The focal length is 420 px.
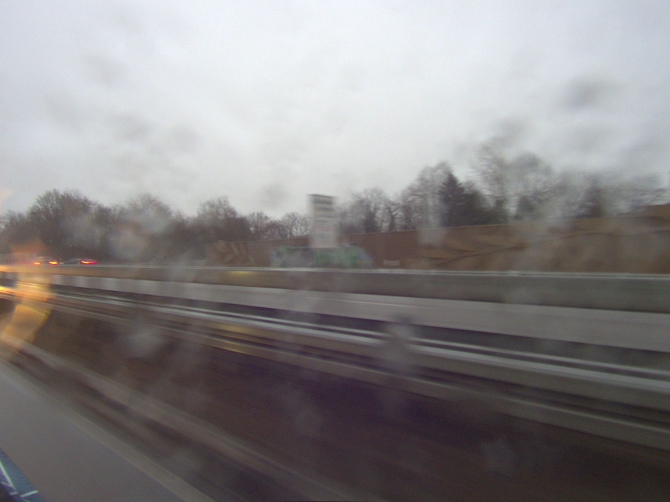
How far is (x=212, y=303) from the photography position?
38.6ft

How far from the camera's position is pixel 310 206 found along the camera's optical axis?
80.7ft

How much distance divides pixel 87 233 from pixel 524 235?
71.5 metres

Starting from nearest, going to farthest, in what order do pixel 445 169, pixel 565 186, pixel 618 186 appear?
pixel 618 186
pixel 565 186
pixel 445 169

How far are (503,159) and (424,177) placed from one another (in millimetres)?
14474

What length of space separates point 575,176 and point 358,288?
5856 centimetres

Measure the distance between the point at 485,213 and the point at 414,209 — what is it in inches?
417

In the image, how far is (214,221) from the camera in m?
74.5

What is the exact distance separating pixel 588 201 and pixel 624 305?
48.4 meters

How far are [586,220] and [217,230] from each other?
62814 millimetres

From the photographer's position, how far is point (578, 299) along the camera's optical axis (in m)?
2.43

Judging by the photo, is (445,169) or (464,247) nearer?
(464,247)

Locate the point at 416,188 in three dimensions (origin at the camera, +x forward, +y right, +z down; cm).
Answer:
(4961, 965, -714)

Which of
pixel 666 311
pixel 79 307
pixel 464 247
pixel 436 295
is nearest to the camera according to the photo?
pixel 666 311

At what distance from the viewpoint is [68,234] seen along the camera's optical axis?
7503 centimetres

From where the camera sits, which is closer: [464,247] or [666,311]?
[666,311]

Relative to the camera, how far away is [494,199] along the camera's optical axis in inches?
2194

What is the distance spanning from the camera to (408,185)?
4987 centimetres

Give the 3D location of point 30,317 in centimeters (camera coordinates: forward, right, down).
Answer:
(962, -711, 151)

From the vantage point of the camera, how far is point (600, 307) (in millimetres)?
2361

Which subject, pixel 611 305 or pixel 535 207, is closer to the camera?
pixel 611 305

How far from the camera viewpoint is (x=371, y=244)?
33.5m

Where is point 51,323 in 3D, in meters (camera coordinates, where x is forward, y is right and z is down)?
(8.80, -6.05, 1.50)
